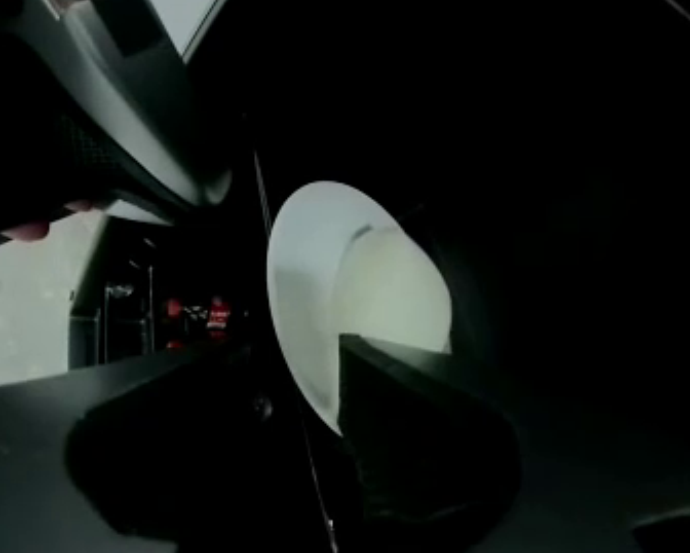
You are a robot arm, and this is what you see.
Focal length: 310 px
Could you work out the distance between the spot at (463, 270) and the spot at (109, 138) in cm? 34.1 cm.
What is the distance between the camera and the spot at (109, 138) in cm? 5.5 cm.
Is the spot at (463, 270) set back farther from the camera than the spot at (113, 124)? Yes.
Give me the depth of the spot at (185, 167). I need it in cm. 7.1 cm.
